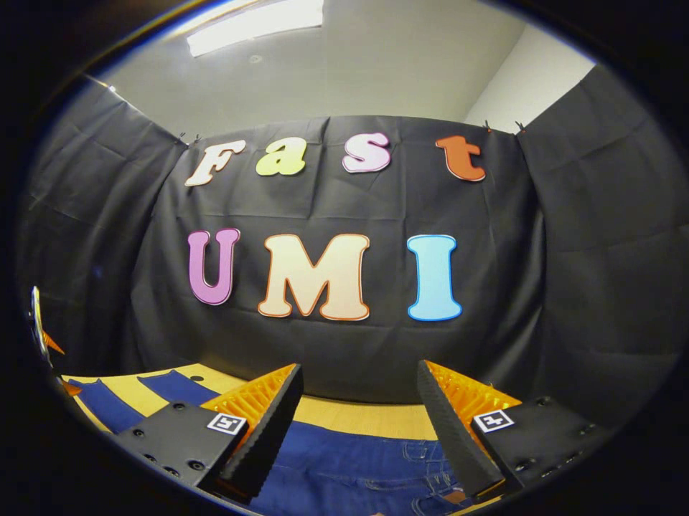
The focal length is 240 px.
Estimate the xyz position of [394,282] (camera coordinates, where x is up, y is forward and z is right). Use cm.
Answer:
(-8.4, 67.2, 14.9)

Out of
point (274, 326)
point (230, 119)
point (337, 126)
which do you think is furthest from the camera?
point (230, 119)

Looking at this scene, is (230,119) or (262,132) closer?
(262,132)

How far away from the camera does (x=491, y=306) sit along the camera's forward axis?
620mm

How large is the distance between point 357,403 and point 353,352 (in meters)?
0.220

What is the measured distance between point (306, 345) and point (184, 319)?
1.644ft

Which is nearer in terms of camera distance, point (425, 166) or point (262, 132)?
point (425, 166)

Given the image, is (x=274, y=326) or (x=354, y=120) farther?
(x=354, y=120)

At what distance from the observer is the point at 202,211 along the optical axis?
837 millimetres

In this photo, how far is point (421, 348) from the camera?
2.007 feet

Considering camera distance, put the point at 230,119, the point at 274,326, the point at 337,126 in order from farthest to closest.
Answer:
the point at 230,119 → the point at 337,126 → the point at 274,326

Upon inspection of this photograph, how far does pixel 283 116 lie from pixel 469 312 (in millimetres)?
2205

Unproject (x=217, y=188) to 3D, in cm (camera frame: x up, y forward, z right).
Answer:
(35.6, 87.4, -57.4)

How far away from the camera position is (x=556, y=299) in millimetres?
535

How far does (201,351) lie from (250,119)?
2.148 m

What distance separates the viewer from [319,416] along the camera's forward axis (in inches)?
19.95

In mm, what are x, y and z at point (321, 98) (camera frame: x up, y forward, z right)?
(1521, 1476, -232)

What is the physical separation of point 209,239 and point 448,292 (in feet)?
2.868

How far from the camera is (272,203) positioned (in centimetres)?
79.7

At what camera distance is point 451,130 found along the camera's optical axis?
0.815m

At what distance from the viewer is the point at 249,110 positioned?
1.533m

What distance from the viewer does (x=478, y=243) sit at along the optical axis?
67.6cm

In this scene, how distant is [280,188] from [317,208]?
195 mm
